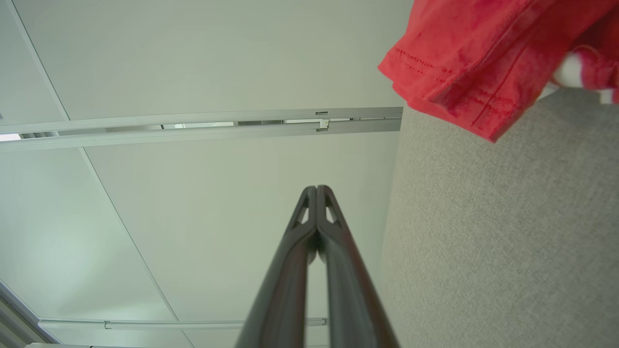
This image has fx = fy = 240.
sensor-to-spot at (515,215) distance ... 14.1 centimeters
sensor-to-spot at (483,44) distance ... 8.7 centimeters
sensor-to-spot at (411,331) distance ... 29.4 centimeters
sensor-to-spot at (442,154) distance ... 20.9 centimeters
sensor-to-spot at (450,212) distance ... 20.2 centimeters
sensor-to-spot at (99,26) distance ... 34.0 centimeters
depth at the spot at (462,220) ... 18.8 centimeters
